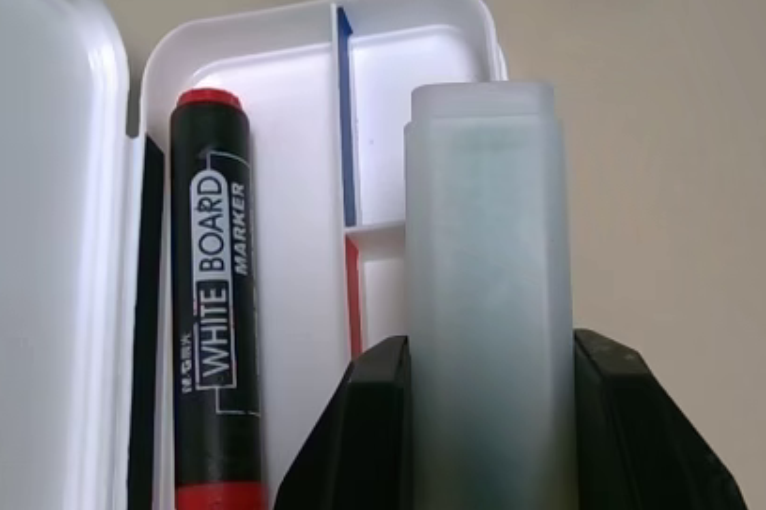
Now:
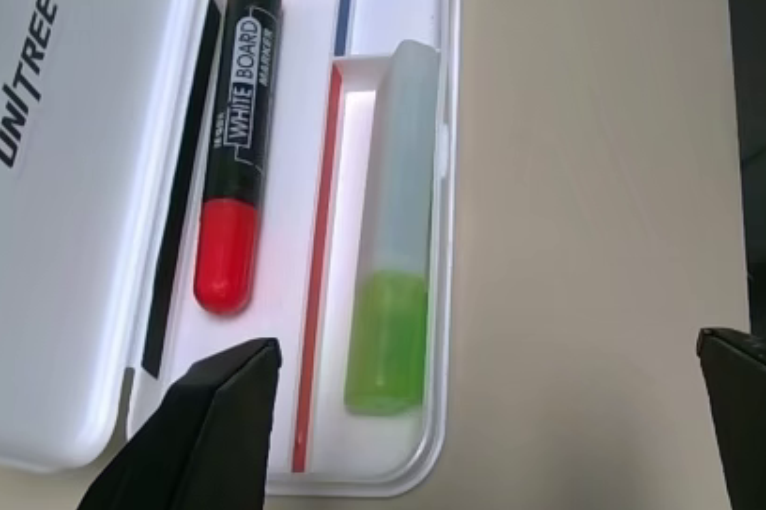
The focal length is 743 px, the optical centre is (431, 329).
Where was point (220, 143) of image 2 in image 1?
[191, 386]
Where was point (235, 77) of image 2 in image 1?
[199, 273]
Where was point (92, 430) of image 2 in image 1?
out of view
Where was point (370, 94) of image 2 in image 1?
[399, 262]
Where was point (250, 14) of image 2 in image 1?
[208, 164]
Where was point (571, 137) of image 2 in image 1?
[709, 319]
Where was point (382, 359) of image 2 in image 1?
out of view
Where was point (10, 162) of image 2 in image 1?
out of view
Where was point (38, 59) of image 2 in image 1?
out of view
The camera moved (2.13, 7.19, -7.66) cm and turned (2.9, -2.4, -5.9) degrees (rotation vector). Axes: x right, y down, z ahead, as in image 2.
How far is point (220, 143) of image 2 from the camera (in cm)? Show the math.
Same point in image 1: (191, 386)
Lens distortion: small
With the camera's turn undone = (191, 386) rotated by (-2.9, 2.4, 5.9) degrees = (217, 400)
Disparity in y = 400 - 143 = 257 px
Pixels from centre = 400 - 329 = 71 px
Depth = (focal length · move down - pixels from centre · move ahead) / disparity = (743 · 7.19 - 71 · (-7.66)) / 257 = (5342.17 - (-543.86)) / 257 = 5886.03 / 257 = 22.9 cm
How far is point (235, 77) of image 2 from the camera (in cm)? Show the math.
Same point in image 1: (199, 273)
Lens distortion: small
With the camera's turn undone = (199, 273) rotated by (-2.9, 2.4, 5.9) degrees = (238, 290)
Disparity in y = 290 - 77 = 213 px
Pixels from centre = 290 - 329 = -39 px
Depth = (focal length · move down - pixels from centre · move ahead) / disparity = (743 · 7.19 - (-39) · (-7.66)) / 213 = (5342.17 - 298.74) / 213 = 5043.43 / 213 = 23.7 cm
